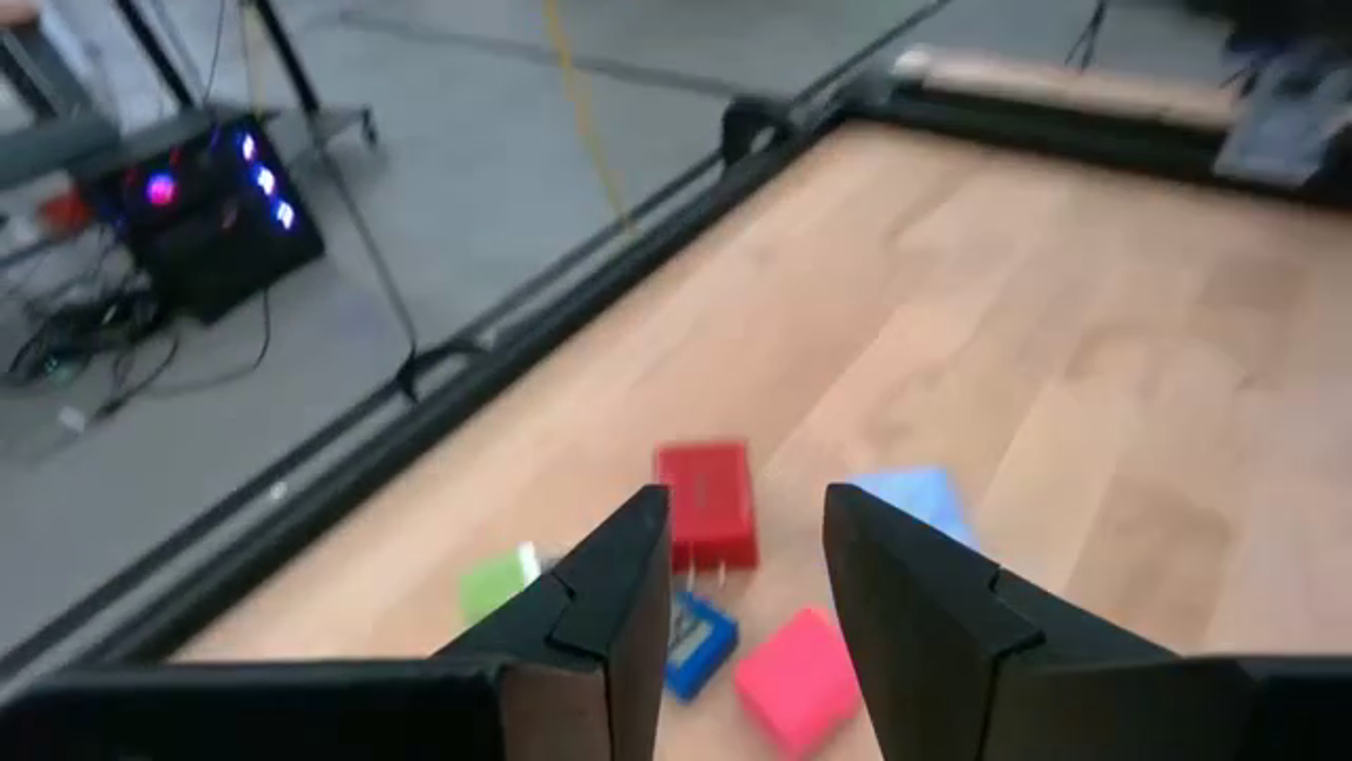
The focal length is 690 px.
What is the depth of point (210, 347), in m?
1.97
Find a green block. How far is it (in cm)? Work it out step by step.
Location: (503, 573)
Opposite edges: (462, 605), (533, 552)
Apparent size = sqrt((533 - 462)^2 + (605 - 552)^2) = 89 px
True size: about 3.5 cm
Distance = focal length * true size / apparent size = 690 * 3.5 / 89 = 27.1 cm
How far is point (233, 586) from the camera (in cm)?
32.2
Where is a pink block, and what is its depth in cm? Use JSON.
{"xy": [795, 683], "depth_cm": 23.7}
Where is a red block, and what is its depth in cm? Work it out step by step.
Location: (702, 466)
Opposite edges: (700, 443), (711, 567)
Apparent size = sqrt((711 - 700)^2 + (567 - 443)^2) = 124 px
True size: about 5.8 cm
Distance = focal length * true size / apparent size = 690 * 5.8 / 124 = 32.3 cm
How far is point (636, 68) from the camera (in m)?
3.19
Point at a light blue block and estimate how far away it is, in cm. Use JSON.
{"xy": [917, 489], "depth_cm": 29.5}
